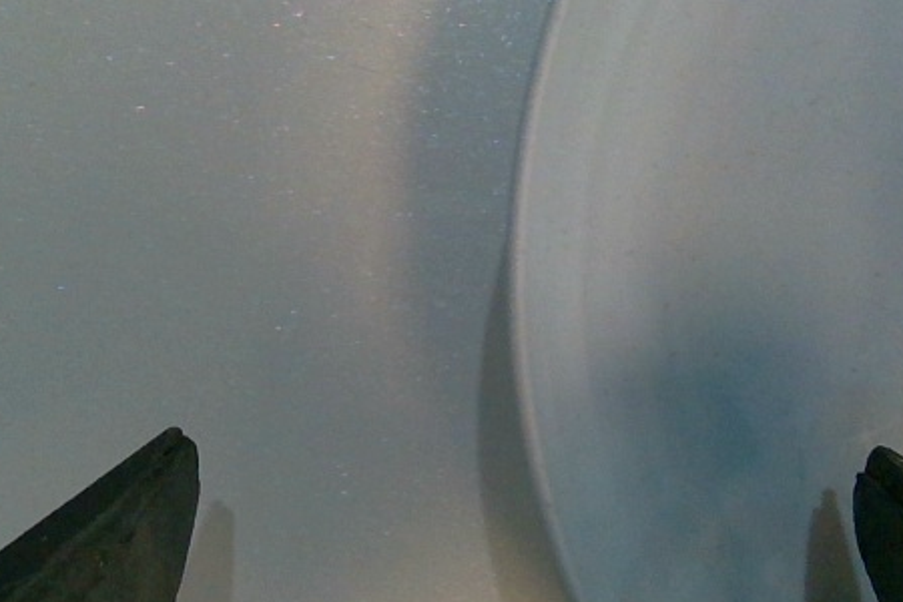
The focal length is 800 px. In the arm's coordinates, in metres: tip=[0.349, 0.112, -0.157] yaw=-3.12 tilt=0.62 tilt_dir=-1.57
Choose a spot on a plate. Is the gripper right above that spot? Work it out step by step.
Plate: pixel (753, 308)
Going straight down, the gripper lands at: (509, 453)
Offset right in the image ≈ 0.033 m
Offset up in the image ≈ 0.021 m
Image right, in the arm's axes = (cos(yaw), sin(yaw)) = (cos(-3.12), sin(-3.12)) = (-1.000, -0.022)
Image up, in the arm's axes = (-sin(yaw), cos(yaw)) = (0.022, -1.000)
Move = offset right × image right + offset up × image up = 0.033 × (-1.000, -0.022) + 0.021 × (0.022, -1.000) = (-0.033, -0.022) m
Goal = tip + move = (0.349, 0.112) + (-0.033, -0.022) = (0.316, 0.090) m
Distance to move = √((-0.033)² + (-0.022)²) = 0.040 m
Lined up (within 0.02 m)? 0.040 ≥ 0.02, so no
